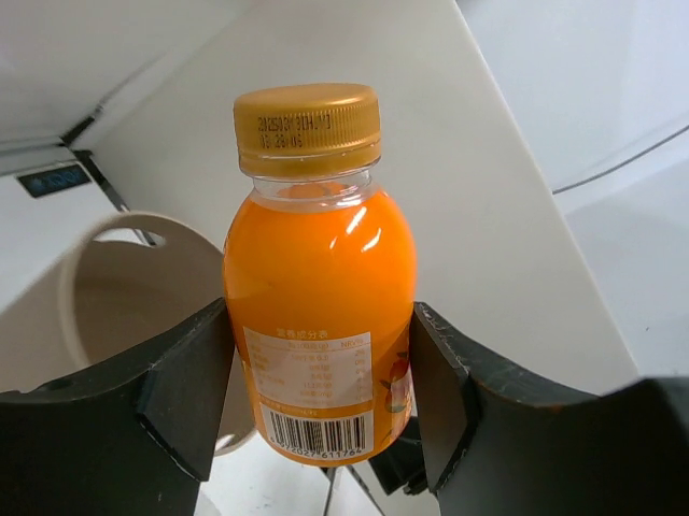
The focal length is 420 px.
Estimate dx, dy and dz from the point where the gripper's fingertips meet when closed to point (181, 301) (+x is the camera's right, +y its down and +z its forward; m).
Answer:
(-0.147, 0.022, 0.265)

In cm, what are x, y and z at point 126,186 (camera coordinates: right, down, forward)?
(-35.9, -13.0, 71.9)

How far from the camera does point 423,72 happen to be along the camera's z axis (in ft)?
1.88

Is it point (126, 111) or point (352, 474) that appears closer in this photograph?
point (126, 111)

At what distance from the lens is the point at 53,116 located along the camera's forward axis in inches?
22.33

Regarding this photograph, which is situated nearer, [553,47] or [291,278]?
[291,278]

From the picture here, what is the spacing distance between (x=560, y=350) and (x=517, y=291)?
0.424 feet

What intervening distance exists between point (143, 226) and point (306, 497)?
57.5 cm

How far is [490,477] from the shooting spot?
6.9 centimetres

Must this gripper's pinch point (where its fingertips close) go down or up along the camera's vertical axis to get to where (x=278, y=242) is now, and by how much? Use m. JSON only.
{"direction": "up", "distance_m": 0.022}

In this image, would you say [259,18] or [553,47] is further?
[553,47]

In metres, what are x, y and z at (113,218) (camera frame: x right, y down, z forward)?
(-0.164, -0.032, 0.309)

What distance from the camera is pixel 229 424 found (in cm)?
33.3

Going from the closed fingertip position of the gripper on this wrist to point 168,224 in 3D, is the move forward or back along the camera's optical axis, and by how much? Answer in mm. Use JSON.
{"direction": "forward", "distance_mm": 204}

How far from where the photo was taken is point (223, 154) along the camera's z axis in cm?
66.8

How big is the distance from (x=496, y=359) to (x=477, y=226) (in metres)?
0.57

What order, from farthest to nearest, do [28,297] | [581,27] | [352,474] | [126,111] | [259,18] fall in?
[352,474], [581,27], [126,111], [259,18], [28,297]

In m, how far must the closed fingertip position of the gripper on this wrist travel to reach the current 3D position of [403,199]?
0.52

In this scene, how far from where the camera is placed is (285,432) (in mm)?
131

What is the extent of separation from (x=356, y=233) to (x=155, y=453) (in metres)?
0.07

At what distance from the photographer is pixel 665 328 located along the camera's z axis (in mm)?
868

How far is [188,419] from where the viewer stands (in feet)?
0.33

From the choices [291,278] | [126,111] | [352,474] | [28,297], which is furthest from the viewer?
[352,474]

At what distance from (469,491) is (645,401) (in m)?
0.05

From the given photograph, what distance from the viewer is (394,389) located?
0.13 meters

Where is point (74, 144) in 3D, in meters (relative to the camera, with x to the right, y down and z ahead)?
(-0.412, -0.185, 0.659)

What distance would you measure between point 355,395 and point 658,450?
0.307 feet
